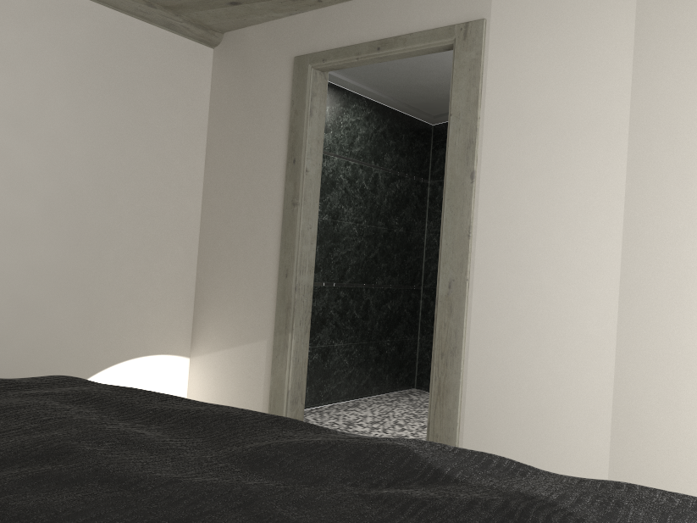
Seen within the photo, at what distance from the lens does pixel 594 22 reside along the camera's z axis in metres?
3.31

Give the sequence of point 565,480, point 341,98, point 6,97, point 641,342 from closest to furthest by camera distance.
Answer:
point 565,480 → point 641,342 → point 6,97 → point 341,98

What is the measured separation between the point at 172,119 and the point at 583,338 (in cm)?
321

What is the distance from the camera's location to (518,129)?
11.5ft

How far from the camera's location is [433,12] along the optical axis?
12.9 feet

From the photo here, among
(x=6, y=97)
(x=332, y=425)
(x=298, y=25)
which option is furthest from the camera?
(x=332, y=425)

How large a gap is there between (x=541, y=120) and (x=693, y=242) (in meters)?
0.94

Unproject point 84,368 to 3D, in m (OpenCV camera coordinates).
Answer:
(-1.56, 0.64, 4.77)

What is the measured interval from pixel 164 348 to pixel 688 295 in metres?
3.51

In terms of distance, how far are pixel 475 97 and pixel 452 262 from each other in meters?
0.84

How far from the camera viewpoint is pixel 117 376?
496 cm

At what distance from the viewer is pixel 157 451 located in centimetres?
170

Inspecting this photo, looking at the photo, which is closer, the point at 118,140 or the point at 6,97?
the point at 6,97

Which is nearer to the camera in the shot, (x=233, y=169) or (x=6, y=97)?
(x=6, y=97)

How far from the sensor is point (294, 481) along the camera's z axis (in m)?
1.53

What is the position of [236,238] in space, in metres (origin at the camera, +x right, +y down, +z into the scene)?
(-0.72, -0.15, 5.09)

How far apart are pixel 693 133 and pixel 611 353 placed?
1031 mm

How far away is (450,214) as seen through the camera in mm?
3744

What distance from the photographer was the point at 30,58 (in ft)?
14.5

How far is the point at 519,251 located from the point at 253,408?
7.18 feet

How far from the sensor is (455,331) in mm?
3677

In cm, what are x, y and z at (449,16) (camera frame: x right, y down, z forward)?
(53, -129, 384)

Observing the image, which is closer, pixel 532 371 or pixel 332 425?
pixel 532 371
